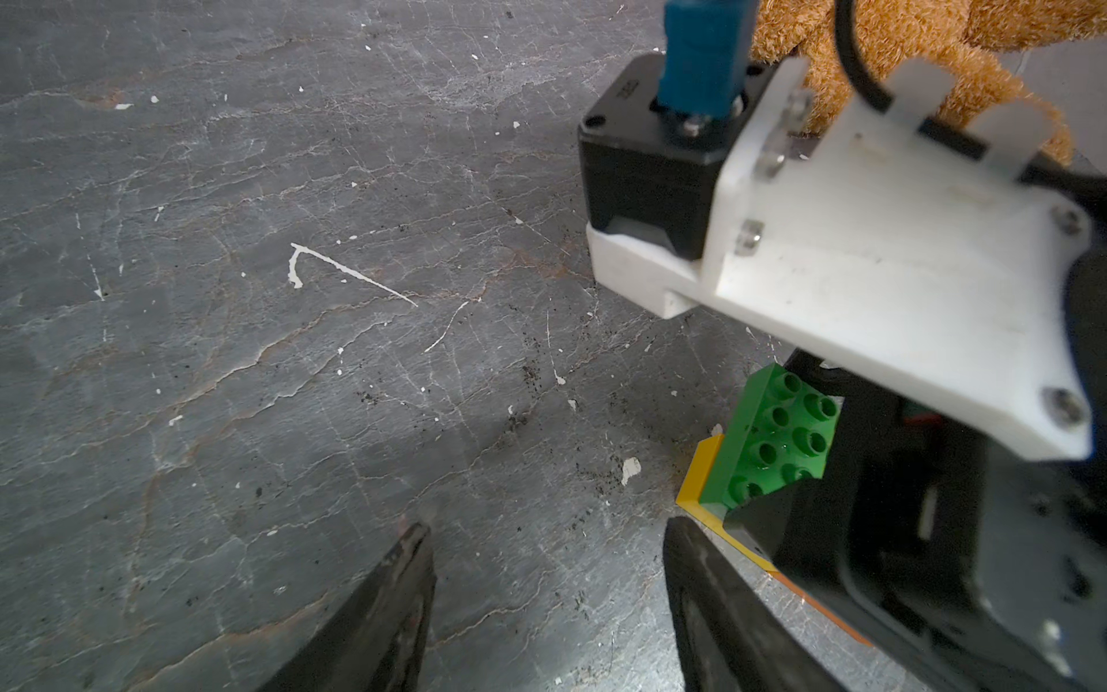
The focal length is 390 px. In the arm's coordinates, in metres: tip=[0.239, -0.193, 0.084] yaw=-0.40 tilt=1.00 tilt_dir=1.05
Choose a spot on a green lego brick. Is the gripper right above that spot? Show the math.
Green lego brick: pixel (778, 438)
Spot straight below the gripper: (518, 556)
Gap right in the picture ≈ 0.101 m
Gap up in the picture ≈ 0.039 m
Picture right, in the arm's axes = (cos(yaw), sin(yaw)) = (cos(-0.40), sin(-0.40)) = (0.921, -0.389)
Picture up, in the arm's axes = (-sin(yaw), cos(yaw)) = (0.389, 0.921)
Move = gap right × picture right + gap up × picture up = 0.101 × (0.921, -0.389) + 0.039 × (0.389, 0.921) = (0.108, -0.003) m
Goal = tip + move = (0.239, -0.193) + (0.108, -0.003) = (0.347, -0.196) m
Distance to move = √(0.108² + (-0.003)²) = 0.108 m
Lined up (within 0.02 m)? 0.108 ≥ 0.02, so no
